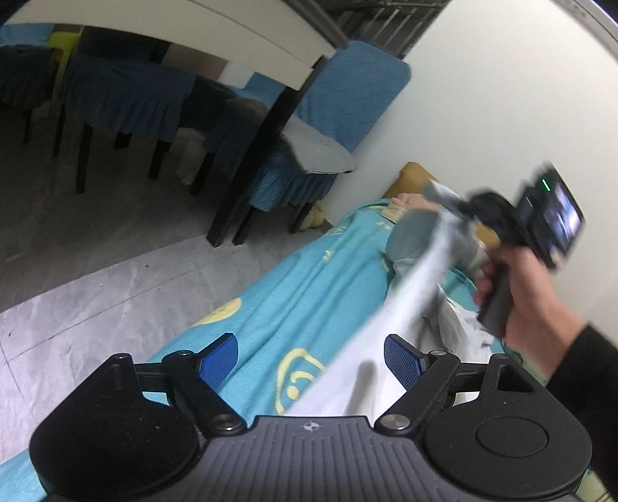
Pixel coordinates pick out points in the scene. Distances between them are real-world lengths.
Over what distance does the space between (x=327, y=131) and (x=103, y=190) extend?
98.4 centimetres

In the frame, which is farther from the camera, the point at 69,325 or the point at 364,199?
the point at 364,199

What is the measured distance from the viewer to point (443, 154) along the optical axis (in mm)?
1188

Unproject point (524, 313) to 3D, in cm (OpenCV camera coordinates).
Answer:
(20.4, 4.2, 22.0)

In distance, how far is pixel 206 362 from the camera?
0.099m

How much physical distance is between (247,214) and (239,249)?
147mm

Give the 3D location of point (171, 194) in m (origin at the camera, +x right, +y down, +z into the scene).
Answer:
(-0.598, -0.325, 1.096)

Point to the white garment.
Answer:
(401,304)

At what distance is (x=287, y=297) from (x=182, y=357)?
237 millimetres

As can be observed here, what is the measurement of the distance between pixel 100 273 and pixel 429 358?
0.873 metres

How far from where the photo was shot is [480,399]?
63 millimetres

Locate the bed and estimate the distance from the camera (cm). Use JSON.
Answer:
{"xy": [301, 293], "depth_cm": 34.3}

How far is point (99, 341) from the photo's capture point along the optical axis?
549 millimetres

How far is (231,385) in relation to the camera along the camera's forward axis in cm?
21.3

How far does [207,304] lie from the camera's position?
83.0cm

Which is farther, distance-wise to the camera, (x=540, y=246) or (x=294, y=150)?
(x=294, y=150)

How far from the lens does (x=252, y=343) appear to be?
0.251 meters

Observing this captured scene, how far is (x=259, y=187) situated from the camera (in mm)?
931

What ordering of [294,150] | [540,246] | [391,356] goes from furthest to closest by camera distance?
[294,150]
[540,246]
[391,356]
